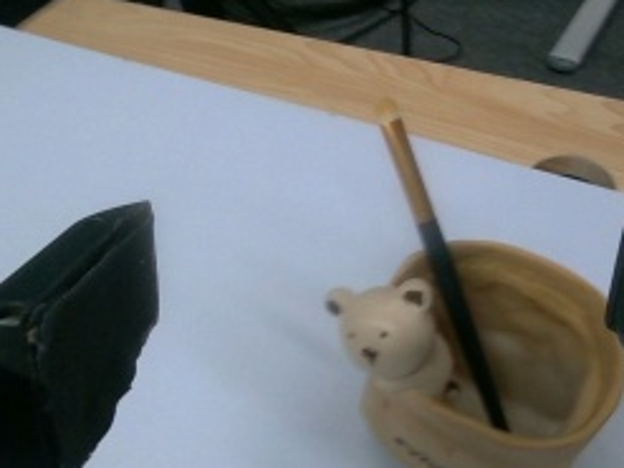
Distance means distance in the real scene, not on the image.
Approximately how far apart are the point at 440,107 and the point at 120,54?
29.9 centimetres

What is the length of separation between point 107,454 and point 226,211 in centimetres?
14.2

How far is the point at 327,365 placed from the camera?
0.26m

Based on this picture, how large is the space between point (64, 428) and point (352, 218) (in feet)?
0.82

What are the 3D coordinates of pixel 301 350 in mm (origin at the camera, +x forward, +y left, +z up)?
(266, 5, -55)

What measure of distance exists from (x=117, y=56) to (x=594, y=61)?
1.22 meters

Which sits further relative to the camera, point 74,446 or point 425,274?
point 425,274

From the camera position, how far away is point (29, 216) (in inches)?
14.09

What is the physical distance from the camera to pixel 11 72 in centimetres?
47.2

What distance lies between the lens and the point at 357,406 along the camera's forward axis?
0.24 meters

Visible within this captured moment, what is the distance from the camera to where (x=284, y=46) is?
18.22 inches

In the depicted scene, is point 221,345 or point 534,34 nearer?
point 221,345

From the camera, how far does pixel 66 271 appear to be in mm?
71

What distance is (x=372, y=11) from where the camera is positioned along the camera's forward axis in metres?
1.57

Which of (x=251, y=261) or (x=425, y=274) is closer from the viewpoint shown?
(x=425, y=274)

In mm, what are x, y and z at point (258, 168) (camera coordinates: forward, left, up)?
(347, 33, 42)

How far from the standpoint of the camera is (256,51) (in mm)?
463
